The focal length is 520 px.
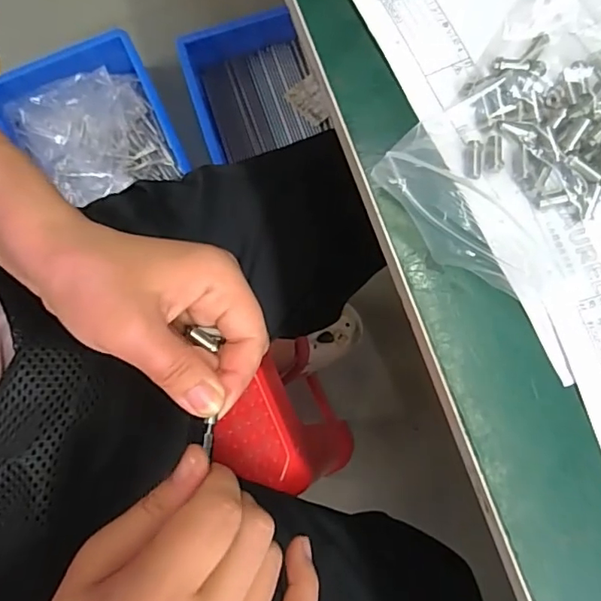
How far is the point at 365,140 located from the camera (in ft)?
0.74

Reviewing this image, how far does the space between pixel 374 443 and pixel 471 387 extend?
28.53 inches

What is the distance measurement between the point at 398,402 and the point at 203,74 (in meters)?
0.70

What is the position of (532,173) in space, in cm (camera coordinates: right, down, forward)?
(9.9, -5.4, 21.2)

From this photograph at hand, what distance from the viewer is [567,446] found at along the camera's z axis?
0.659ft

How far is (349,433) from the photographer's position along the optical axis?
34.75 inches

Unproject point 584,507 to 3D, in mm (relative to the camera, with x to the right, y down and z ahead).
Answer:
(108, 78, 196)

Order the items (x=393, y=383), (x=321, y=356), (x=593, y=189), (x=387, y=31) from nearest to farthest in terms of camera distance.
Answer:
(x=593, y=189) < (x=387, y=31) < (x=321, y=356) < (x=393, y=383)

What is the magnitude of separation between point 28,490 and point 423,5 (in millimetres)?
297

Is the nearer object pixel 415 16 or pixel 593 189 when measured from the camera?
pixel 593 189

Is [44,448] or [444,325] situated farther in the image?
[44,448]

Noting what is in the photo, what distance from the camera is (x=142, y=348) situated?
21.7cm

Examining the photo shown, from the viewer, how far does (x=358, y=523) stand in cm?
53.0

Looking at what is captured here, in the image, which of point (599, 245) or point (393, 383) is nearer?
point (599, 245)

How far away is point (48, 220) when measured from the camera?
22.5 cm

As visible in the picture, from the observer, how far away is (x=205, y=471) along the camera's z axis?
0.727ft

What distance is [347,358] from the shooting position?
36.35 inches

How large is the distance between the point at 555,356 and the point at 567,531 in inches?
2.55

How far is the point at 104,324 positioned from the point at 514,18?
21.3 centimetres

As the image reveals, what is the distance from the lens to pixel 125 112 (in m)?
0.98

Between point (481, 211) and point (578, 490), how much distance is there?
116 millimetres

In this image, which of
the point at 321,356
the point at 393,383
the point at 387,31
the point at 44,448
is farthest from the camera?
the point at 393,383

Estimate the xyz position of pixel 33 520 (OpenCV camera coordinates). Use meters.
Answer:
(-0.126, 0.104, 0.271)
